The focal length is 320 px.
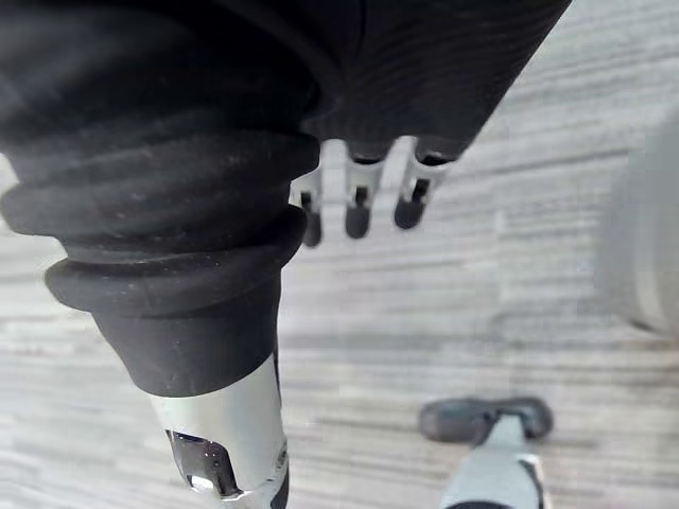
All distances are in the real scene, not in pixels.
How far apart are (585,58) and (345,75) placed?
0.66 m

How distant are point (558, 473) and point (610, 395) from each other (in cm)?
14.4

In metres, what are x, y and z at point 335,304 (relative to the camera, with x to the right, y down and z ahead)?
(0.009, 0.075, 0.623)

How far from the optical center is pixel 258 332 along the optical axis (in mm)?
71

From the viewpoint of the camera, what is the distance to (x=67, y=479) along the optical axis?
88.5cm

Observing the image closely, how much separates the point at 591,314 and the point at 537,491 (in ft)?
0.98

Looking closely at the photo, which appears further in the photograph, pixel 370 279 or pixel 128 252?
pixel 370 279

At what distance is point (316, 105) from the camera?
73 mm

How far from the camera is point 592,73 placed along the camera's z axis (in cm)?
50.0

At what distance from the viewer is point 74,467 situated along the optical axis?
0.88m

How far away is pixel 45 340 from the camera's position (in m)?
0.95

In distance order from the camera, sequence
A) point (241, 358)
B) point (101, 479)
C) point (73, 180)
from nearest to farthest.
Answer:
point (73, 180), point (241, 358), point (101, 479)

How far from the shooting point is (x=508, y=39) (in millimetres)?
68

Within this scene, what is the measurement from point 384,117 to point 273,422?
0.09 metres

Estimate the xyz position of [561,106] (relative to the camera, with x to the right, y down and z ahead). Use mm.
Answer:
(371, -257, 512)

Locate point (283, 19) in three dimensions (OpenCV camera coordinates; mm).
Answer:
(-7, -39, 51)

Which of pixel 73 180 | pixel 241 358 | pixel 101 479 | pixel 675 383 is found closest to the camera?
pixel 73 180

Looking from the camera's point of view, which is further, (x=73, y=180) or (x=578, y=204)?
(x=578, y=204)

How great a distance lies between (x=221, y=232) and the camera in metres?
0.06

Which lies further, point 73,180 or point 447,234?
point 447,234

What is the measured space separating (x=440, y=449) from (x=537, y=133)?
551 mm

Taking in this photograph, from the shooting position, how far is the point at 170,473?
0.75 meters

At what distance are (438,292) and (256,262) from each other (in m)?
0.54
